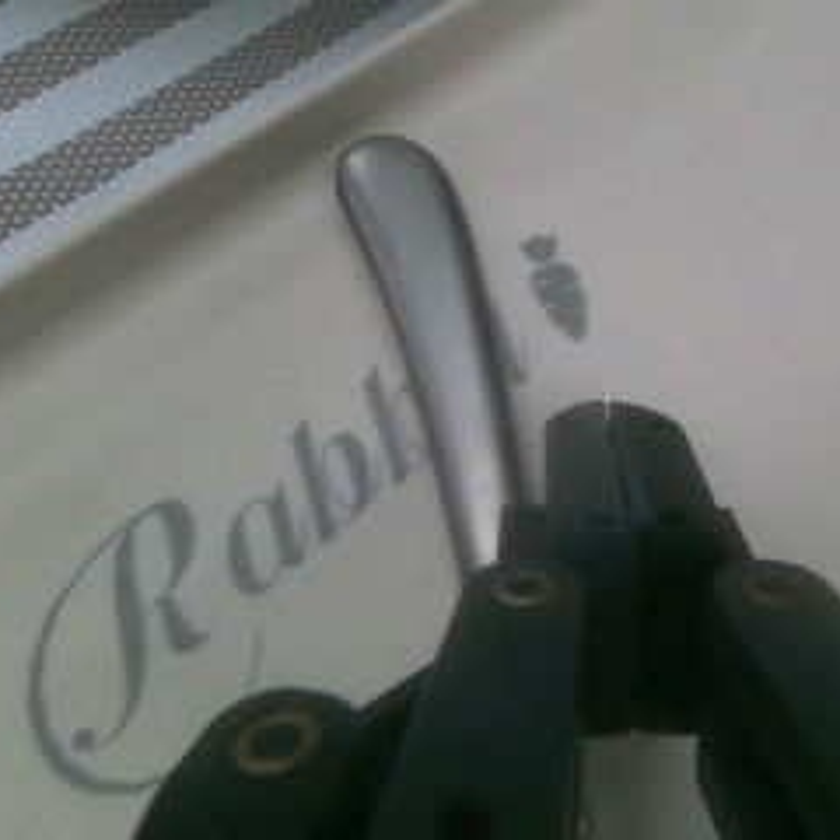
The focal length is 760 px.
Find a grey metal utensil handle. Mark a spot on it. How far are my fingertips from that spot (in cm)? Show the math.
Where the fingertips would meet: pixel (601, 463), depth ≈ 11.2 cm
Grey metal utensil handle: pixel (435, 299), depth ≈ 11.7 cm
Forward = object depth - fingertip depth = 11.7 - 11.2 = 0.5 cm
Right of the fingertips ≈ -2.5 cm
Down from the fingertips ≈ -2.5 cm
Straight-line distance = sqrt(forward^2 + right^2 + down^2) = sqrt(0.5^2 + (-2.5)^2 + (-2.5)^2) = 3.6 cm
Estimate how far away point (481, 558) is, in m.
0.096
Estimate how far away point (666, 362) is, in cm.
12.2
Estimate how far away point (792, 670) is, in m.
0.060
